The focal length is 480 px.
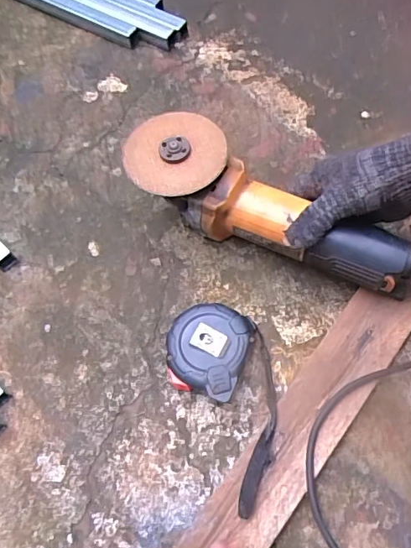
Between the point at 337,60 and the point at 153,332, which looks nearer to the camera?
the point at 153,332

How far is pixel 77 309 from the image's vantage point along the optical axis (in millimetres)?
490

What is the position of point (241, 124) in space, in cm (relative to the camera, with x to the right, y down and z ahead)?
(4.4, -17.8, 57.9)

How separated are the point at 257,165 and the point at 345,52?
0.207 metres

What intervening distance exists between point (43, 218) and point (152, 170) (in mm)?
160

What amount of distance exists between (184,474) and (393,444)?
0.619 ft

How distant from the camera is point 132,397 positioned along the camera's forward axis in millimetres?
449

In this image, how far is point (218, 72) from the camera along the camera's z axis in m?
0.619

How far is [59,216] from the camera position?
539 millimetres

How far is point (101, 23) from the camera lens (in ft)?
2.106

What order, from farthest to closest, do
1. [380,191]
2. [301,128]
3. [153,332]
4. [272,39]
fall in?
[272,39] → [301,128] → [153,332] → [380,191]

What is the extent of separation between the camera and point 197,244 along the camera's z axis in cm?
51.5

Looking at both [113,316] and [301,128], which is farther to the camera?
[301,128]

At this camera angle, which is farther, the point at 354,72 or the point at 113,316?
the point at 354,72

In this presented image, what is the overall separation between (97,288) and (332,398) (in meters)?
0.257

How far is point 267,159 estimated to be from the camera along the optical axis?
55.8 cm

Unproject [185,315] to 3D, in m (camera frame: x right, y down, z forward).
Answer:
(-0.018, 0.038, 0.445)

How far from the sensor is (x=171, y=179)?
444 mm

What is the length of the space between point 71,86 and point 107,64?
57 millimetres

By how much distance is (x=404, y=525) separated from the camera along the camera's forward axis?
0.388 meters

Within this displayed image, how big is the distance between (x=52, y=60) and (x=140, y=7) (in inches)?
5.23

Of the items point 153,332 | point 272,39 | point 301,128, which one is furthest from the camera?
point 272,39

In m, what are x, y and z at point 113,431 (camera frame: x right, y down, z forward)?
(-0.083, 0.144, 0.437)
